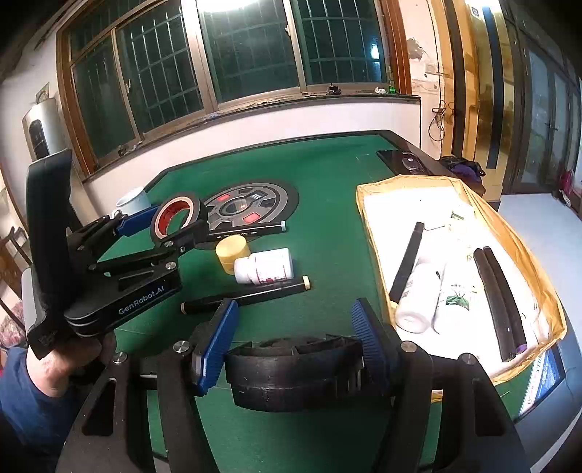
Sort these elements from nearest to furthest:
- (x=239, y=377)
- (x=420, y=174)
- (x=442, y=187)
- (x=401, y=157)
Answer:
(x=239, y=377)
(x=442, y=187)
(x=420, y=174)
(x=401, y=157)

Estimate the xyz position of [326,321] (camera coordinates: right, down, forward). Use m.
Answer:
(0.033, 0.072, 0.203)

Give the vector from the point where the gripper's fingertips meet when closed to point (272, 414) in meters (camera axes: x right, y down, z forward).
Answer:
(-0.017, 0.099, 0.014)

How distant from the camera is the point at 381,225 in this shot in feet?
0.941

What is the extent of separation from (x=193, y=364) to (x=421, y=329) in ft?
0.574

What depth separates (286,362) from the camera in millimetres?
77

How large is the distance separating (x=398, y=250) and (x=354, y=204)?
0.416 feet

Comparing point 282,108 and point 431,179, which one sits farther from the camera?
point 282,108

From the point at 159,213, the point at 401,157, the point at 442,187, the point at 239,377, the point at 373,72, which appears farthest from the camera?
the point at 373,72

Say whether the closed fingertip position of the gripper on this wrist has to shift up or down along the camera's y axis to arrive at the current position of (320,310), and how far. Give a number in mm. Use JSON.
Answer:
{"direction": "down", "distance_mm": 28}

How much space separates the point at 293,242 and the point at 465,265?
0.218 meters

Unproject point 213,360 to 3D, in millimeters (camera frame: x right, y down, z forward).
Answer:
(-30, 44, 74)

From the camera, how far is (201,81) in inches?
43.32

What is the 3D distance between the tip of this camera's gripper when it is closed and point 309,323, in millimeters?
87

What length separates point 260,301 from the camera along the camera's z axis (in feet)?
0.761

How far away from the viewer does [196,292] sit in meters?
0.256

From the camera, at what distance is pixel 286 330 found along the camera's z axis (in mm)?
204

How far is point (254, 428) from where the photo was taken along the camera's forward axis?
0.133 meters

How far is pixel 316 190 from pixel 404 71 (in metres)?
1.361

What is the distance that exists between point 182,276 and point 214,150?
1.275 m

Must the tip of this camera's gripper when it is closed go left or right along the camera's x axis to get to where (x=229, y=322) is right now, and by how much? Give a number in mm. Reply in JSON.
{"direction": "left", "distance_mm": 31}

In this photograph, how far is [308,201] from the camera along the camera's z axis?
1.236 feet

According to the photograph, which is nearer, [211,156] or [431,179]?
[431,179]

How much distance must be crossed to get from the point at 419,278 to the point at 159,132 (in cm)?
178.6

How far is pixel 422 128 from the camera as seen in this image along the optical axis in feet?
4.054

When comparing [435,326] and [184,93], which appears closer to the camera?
[435,326]

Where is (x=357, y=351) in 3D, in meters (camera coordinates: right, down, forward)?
(0.029, 0.047, 0.089)
